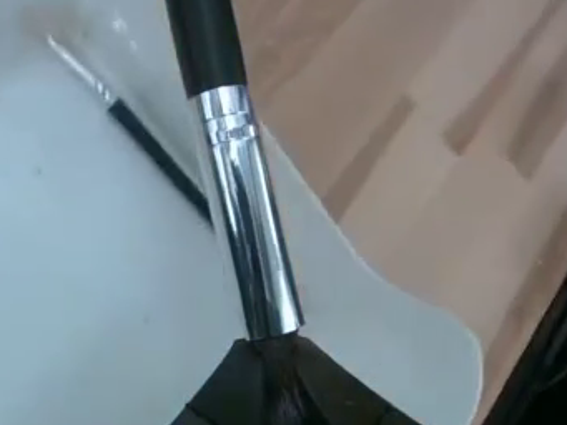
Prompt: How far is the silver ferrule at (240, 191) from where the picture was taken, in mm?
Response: 94 mm

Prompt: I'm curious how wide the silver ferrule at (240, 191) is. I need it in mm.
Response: 11 mm

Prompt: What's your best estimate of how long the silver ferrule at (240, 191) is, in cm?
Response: 4.4 cm

